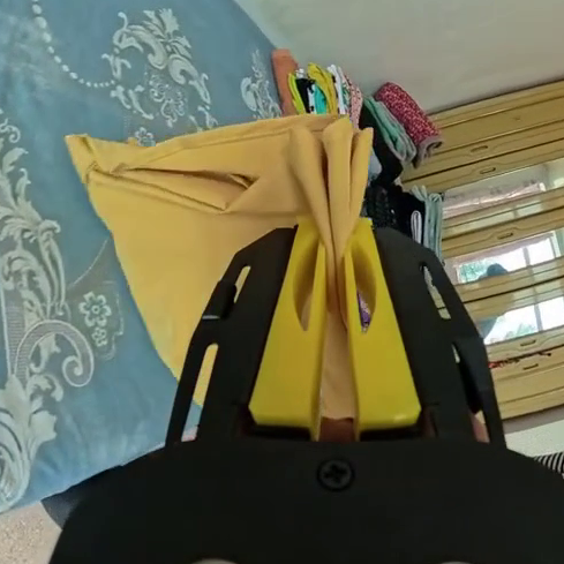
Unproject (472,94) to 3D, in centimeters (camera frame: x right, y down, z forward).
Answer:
(101.9, -101.0, 136.4)

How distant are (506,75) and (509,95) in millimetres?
182

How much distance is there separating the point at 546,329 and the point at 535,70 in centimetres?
141.6

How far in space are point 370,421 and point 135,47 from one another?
57.0 cm

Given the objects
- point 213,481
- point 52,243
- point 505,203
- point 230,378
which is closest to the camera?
point 213,481

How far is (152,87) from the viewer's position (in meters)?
0.438

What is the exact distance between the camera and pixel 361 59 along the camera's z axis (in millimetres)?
1063

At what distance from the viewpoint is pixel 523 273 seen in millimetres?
1427

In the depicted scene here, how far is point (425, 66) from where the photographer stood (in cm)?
112.4

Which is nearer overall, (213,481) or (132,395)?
(213,481)

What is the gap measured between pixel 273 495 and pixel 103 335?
0.331 meters

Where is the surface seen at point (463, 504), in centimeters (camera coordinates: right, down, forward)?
(2.9, 4.0, 4.4)

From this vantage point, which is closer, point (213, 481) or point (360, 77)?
point (213, 481)

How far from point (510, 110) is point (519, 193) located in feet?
1.574

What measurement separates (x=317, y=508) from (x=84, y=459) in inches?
13.05

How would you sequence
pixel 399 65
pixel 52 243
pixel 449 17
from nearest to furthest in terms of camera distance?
pixel 52 243 → pixel 449 17 → pixel 399 65

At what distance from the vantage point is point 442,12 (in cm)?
78.3

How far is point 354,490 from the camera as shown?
0.163 ft

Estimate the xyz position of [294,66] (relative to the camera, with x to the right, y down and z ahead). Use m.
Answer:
(0.019, -0.678, 0.887)

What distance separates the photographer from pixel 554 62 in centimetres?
101.5

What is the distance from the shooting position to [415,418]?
0.064 meters

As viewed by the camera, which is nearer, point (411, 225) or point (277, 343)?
point (277, 343)

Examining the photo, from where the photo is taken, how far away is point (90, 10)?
316mm
